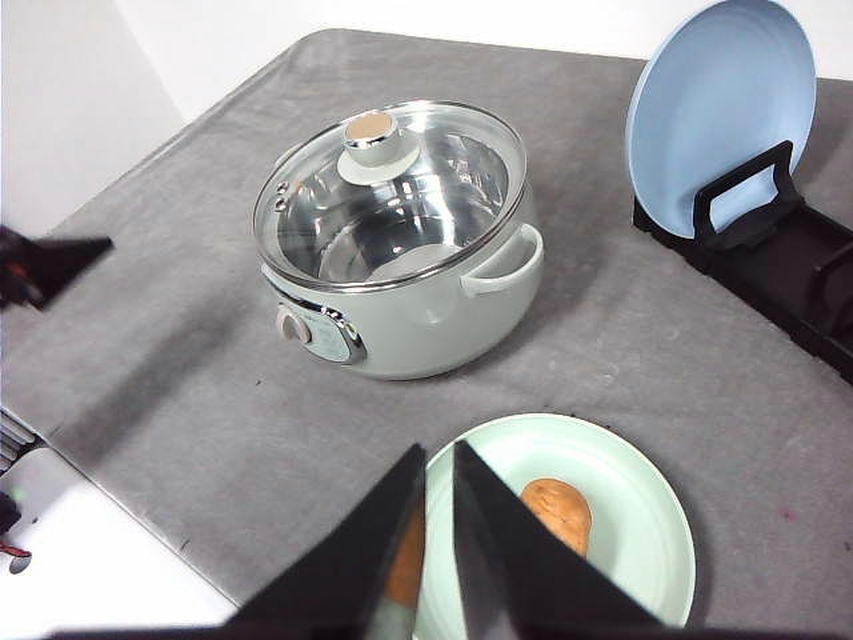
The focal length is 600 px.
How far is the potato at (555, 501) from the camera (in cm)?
39.2
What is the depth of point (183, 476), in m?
0.54
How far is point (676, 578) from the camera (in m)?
0.39
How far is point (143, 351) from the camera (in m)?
0.65
